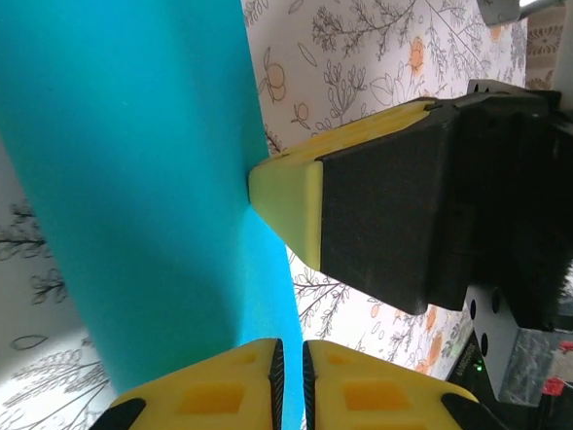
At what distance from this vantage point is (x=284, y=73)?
0.147 metres

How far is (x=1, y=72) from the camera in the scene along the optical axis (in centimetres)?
7.8

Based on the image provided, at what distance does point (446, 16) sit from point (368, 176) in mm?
218

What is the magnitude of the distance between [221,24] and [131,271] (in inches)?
3.16

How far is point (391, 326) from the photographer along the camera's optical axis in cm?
25.2

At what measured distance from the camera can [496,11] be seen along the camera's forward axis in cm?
10.8

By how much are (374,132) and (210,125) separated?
50 mm

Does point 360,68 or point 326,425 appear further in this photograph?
point 360,68

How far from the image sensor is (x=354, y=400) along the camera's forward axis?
68 millimetres

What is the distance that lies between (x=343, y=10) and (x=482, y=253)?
0.124m

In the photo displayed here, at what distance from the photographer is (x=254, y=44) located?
0.134 m

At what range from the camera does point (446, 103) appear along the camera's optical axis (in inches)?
4.38

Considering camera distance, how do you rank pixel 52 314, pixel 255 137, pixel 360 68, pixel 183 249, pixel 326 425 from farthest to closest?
1. pixel 360 68
2. pixel 255 137
3. pixel 183 249
4. pixel 52 314
5. pixel 326 425

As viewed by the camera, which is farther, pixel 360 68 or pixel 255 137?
pixel 360 68

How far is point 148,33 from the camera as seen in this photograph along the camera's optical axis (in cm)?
10.0

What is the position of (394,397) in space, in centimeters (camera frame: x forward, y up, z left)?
(6.9, -3.4, -2.0)

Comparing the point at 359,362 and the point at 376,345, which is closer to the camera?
the point at 359,362

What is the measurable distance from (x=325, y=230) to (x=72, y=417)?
0.087m

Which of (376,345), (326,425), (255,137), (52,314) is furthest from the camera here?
(376,345)

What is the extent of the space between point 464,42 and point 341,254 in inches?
10.17

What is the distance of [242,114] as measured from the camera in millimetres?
131

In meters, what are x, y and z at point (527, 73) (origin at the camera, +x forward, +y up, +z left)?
(0.508, 0.191, -0.326)

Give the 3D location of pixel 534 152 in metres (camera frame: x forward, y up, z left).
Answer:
(0.095, 0.016, -0.063)
